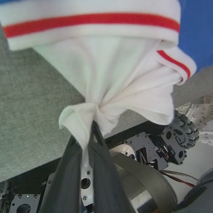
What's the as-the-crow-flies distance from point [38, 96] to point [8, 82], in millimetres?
About 19 millimeters.
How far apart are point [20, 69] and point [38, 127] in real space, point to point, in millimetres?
About 42 millimeters.
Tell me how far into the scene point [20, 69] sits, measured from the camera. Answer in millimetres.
About 73 millimeters.
